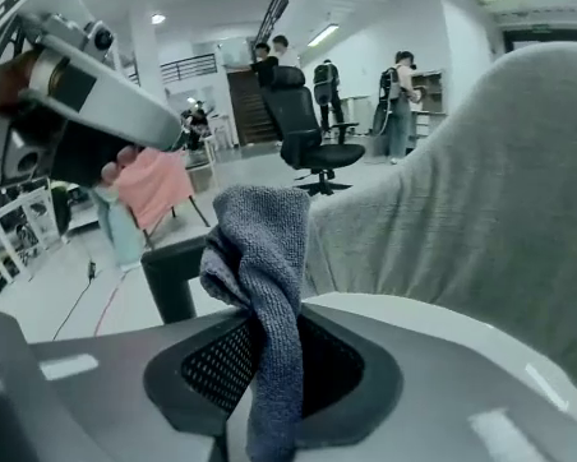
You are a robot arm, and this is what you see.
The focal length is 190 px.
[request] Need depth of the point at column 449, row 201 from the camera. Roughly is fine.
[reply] Approx. 14 centimetres.
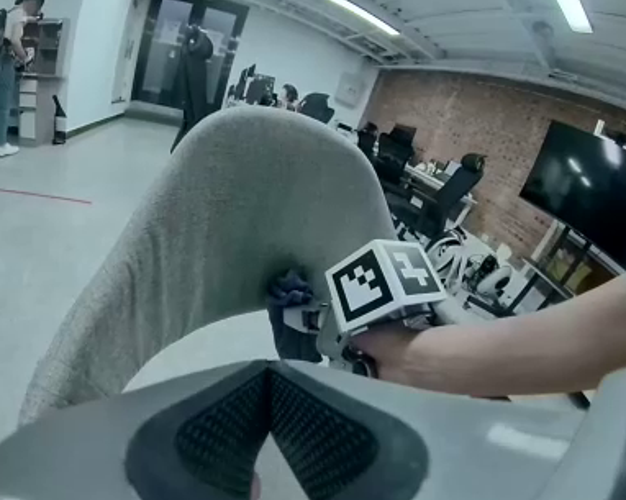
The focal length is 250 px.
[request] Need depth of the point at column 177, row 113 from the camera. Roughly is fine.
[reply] Approx. 397 centimetres.
